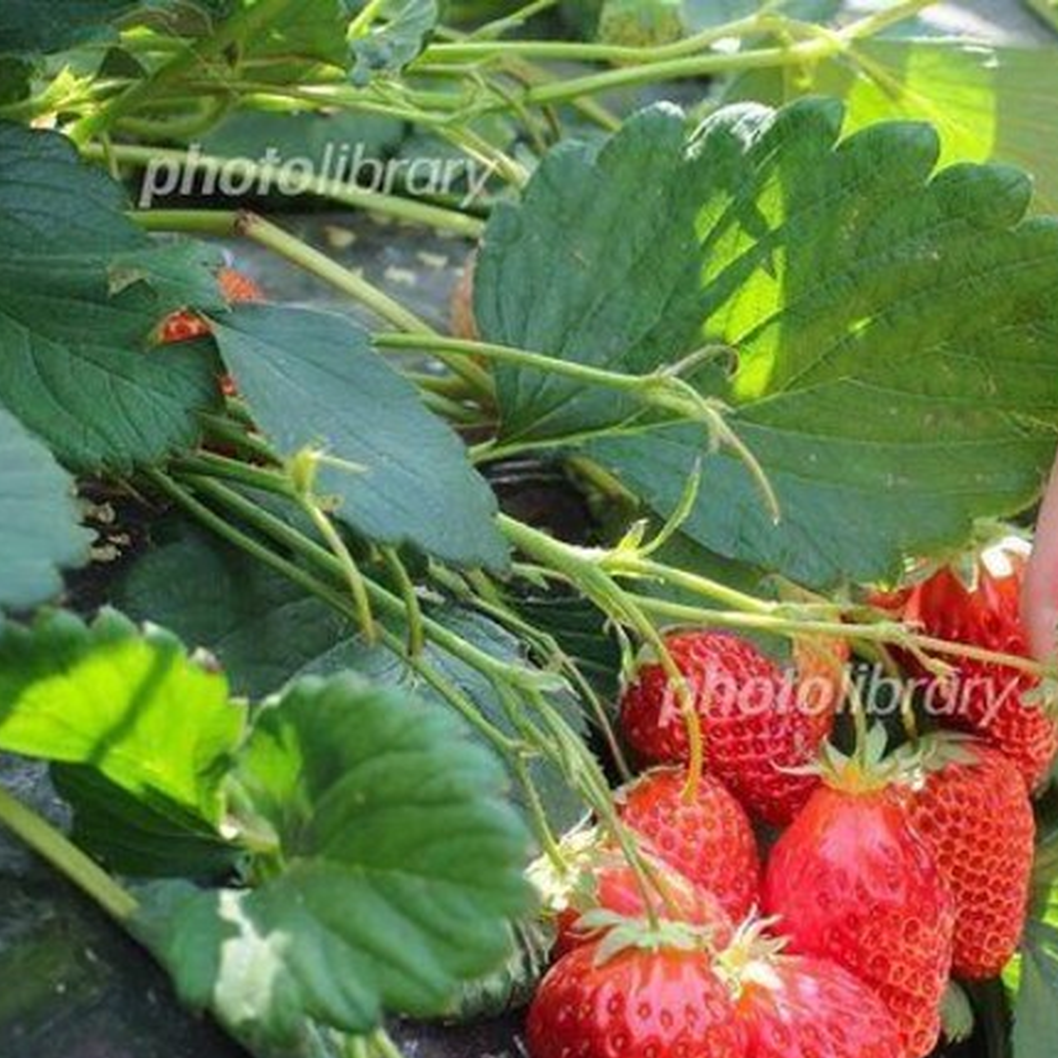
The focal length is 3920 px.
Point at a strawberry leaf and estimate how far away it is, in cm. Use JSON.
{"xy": [810, 326], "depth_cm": 62.5}
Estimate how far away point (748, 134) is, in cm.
61.7
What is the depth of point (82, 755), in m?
0.517
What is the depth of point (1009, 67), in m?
0.714
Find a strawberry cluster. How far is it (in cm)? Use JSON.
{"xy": [837, 896], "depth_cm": 59.2}
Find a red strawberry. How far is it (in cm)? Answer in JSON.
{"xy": [866, 896], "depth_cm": 59.1}
